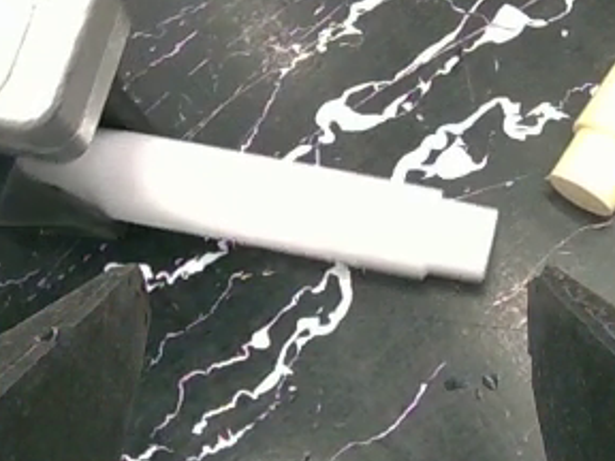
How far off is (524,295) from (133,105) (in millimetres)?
163

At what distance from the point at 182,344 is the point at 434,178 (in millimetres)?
114

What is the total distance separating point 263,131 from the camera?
1.111 ft

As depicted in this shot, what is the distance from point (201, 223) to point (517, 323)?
11.8 cm

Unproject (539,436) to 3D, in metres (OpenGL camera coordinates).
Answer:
(0.077, -0.068, -0.281)

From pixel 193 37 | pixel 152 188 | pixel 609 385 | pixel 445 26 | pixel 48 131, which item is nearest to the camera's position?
pixel 609 385

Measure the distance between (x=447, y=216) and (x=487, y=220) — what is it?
0.014 metres

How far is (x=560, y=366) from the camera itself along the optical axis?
0.127 metres

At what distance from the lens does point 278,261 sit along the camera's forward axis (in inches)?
12.63

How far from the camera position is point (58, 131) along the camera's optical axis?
0.575 feet

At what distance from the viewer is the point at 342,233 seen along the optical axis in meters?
0.298

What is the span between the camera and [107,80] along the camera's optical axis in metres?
0.188

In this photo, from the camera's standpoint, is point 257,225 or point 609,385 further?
point 257,225

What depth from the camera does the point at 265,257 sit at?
1.058 ft

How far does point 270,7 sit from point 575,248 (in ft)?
0.533

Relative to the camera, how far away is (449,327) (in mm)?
298

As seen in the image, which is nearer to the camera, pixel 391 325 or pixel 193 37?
pixel 391 325

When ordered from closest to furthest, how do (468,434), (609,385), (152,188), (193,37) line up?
(609,385)
(468,434)
(152,188)
(193,37)

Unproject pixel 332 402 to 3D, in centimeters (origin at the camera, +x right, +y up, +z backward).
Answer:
(0.9, -6.0, -30.0)

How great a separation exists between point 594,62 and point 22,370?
27.1 centimetres

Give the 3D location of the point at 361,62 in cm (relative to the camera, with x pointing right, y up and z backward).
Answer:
(2.2, 6.8, -33.7)

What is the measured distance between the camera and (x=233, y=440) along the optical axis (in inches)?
12.01

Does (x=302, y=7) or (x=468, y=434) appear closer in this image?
(x=468, y=434)
